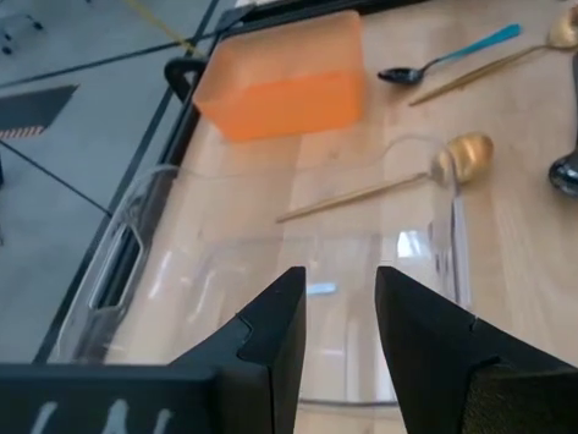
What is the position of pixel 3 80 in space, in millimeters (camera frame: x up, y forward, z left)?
(1105, 3273, 2304)

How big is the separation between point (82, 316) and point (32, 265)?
5.724 ft

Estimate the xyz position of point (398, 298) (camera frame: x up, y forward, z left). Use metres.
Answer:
(-0.018, 0.084, -0.024)

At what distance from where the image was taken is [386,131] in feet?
1.36

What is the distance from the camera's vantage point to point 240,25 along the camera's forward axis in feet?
2.03

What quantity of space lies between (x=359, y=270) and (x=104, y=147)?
7.188 ft

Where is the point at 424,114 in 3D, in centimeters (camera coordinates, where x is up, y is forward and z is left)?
(10.8, 40.9, -14.2)

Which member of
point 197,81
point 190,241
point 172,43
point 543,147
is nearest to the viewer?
point 543,147

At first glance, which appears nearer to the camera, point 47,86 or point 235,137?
point 235,137

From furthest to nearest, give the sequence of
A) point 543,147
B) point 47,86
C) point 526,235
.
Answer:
point 47,86 → point 543,147 → point 526,235

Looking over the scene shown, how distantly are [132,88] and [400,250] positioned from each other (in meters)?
2.54

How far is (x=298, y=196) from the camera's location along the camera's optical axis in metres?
0.41

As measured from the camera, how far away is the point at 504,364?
0.06 m

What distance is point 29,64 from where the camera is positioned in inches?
129.50

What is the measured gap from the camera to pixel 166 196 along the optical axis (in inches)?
18.63

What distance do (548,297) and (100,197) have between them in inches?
79.09

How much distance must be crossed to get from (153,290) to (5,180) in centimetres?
249.8

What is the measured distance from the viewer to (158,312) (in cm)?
38.2

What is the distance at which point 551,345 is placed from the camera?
25.2cm

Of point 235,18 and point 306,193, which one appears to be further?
point 235,18

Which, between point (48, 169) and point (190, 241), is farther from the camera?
point (48, 169)

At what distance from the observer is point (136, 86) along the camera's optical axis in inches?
97.89

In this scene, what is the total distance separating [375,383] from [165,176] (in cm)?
33.6
